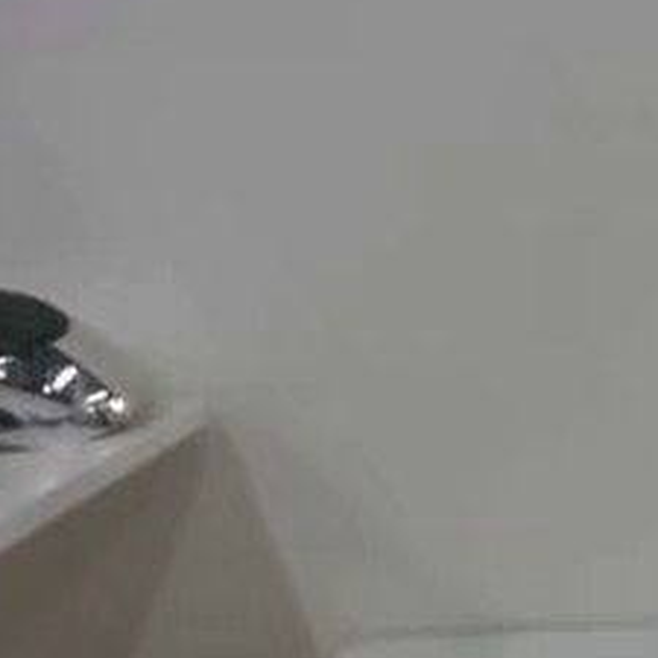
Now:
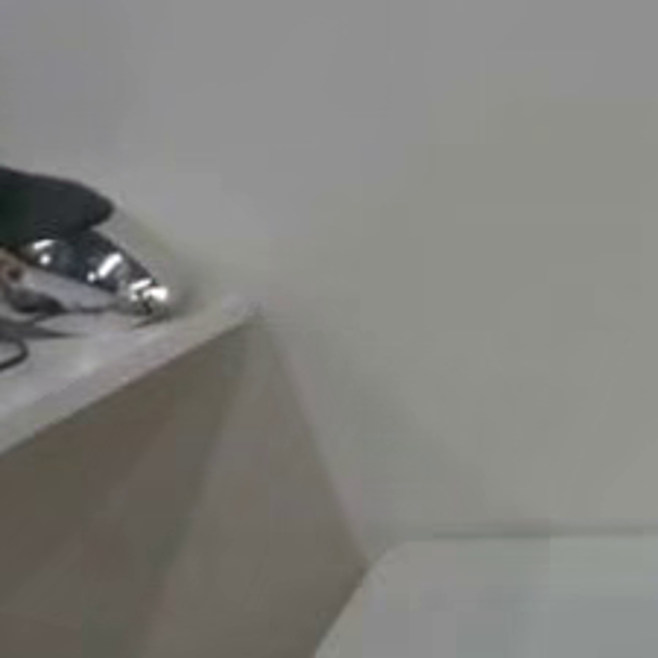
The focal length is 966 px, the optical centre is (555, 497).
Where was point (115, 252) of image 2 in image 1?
[71, 365]
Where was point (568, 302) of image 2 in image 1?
[521, 405]
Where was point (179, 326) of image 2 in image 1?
[137, 437]
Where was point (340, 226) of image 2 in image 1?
[296, 335]
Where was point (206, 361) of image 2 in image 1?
[163, 466]
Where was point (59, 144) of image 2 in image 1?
[17, 258]
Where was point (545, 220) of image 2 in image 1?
[497, 327]
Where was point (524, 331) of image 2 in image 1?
[479, 434]
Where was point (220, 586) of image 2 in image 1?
out of view
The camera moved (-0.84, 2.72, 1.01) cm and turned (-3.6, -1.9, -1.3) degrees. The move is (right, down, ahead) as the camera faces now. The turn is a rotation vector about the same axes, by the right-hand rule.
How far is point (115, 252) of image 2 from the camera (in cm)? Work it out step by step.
Match in image 1: (71, 365)
Lens distortion: small
Corrected for the turn = (71, 365) rotated by (3.6, 1.9, 1.3) degrees = (109, 295)
Parallax in y = 295 - 252 = 43 px
Pixels from centre = 295 - 497 = -202 px
Depth = (focal length * move down - pixels from centre * move ahead) / parallax = (966 * 2.72 - (-202) * 1.01) / 43 = (2627.52 - (-204.02)) / 43 = 2831.54 / 43 = 65.8 cm
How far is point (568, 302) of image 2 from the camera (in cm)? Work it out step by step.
Match in image 1: (521, 405)
Lens distortion: small
Corrected for the turn = (521, 405) rotated by (3.6, 1.9, 1.3) degrees = (556, 343)
Parallax in y = 343 - 302 = 41 px
Pixels from centre = 343 - 497 = -154 px
Depth = (focal length * move down - pixels from centre * move ahead) / parallax = (966 * 2.72 - (-154) * 1.01) / 41 = (2627.52 - (-155.54)) / 41 = 2783.06 / 41 = 67.9 cm
